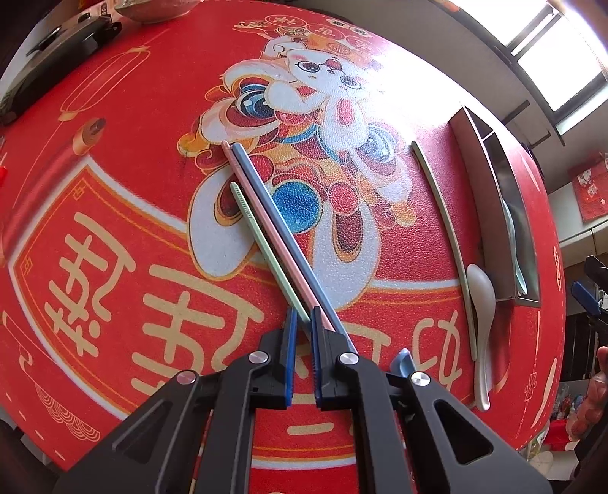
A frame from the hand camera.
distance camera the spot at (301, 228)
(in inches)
In this image, the depth of the spot at (301, 228) is roughly 5.9 in.
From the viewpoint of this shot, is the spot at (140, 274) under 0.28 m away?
yes
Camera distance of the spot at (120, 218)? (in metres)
The spot at (120, 218) appears at a camera distance of 0.120 m.
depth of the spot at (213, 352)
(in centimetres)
Looking through the camera, the spot at (213, 352) is about 11.6 cm away.
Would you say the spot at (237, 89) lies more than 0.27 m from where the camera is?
no
